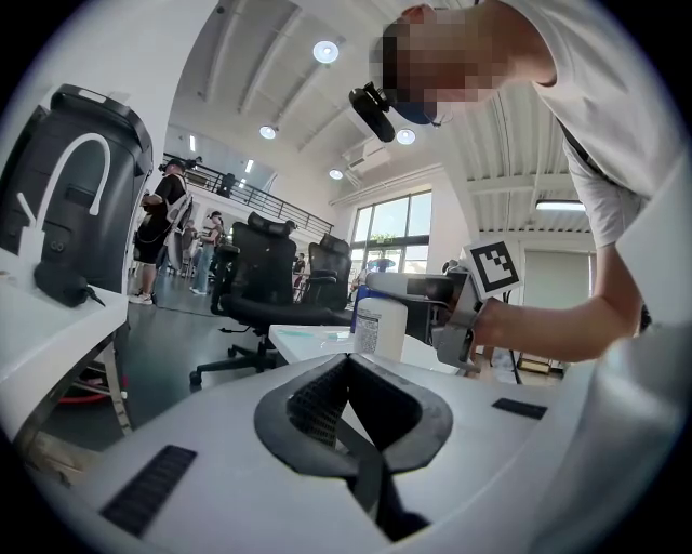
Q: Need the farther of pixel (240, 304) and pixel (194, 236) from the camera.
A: pixel (194, 236)
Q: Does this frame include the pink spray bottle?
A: No.
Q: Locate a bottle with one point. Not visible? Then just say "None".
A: (382, 326)
